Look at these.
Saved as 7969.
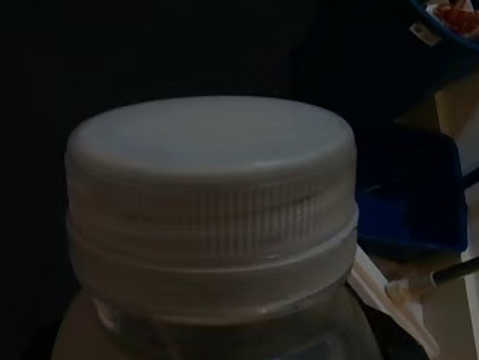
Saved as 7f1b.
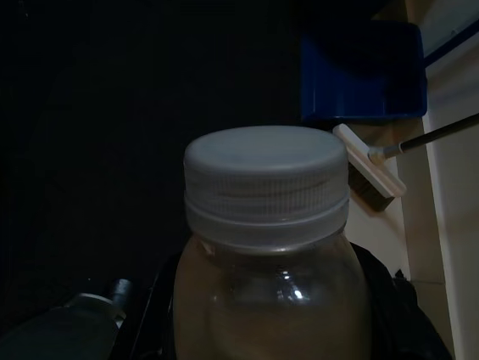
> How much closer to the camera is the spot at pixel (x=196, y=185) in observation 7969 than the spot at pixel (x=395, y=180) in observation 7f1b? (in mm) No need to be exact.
349 mm.
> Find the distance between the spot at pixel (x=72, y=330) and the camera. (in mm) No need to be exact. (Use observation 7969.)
71 mm.
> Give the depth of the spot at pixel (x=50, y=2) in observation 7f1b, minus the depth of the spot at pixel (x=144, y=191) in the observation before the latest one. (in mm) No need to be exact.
315 mm.
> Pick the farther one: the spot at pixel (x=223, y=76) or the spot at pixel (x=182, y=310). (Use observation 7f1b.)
The spot at pixel (x=223, y=76).
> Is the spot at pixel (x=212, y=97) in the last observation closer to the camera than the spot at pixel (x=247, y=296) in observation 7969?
No.
